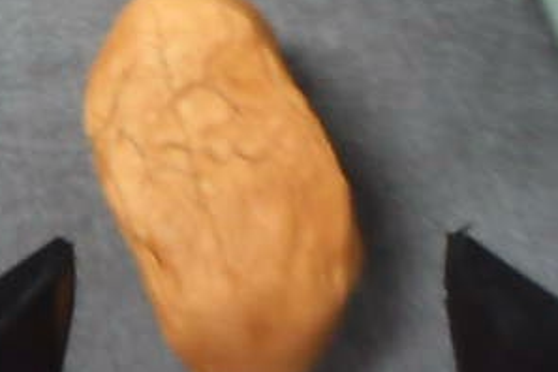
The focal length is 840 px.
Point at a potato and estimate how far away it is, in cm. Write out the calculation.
Position in the image: (228, 194)
Edge pixels: (121, 228), (327, 142)
Apparent size = √((327 - 121)² + (228 - 142)²) = 223 px
Real size ≈ 4.6 cm
Distance = focal length · real size / apparent size = 840 · 4.6 / 223 = 17.3 cm
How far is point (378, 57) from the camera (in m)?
0.231
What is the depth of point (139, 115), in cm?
17.8
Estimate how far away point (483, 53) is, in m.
0.232
